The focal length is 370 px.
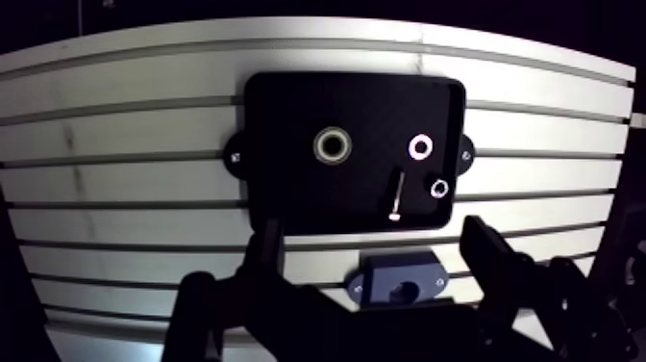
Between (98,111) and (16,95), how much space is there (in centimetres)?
10.9

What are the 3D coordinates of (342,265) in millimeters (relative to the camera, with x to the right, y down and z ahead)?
(36, 85, 384)

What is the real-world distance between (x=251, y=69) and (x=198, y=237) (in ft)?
0.570

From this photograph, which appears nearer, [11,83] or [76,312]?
[11,83]

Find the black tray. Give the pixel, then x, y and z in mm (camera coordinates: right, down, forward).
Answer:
(287, 105), at (-18, -69, 317)

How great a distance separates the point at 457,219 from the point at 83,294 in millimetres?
451

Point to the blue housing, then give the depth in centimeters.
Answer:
(401, 285), 39.5 centimeters

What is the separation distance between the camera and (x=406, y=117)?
1.077 ft

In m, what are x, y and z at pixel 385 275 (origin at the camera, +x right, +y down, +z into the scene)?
(0.078, 0.093, 0.364)

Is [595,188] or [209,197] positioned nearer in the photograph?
[209,197]

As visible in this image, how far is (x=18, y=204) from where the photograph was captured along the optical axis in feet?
1.120

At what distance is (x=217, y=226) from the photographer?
0.359 meters

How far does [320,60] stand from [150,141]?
0.174 meters

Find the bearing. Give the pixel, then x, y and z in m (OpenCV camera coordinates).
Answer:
(333, 145), at (0.021, -0.035, 0.328)

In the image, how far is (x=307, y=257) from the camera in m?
0.379

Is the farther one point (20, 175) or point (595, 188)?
point (595, 188)

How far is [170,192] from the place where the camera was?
342 mm

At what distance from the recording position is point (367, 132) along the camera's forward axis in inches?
13.02

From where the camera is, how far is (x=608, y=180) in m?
0.376

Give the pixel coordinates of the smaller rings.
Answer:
(422,147)

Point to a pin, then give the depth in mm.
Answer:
(394, 217), 343 mm

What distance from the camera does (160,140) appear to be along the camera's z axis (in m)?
0.324
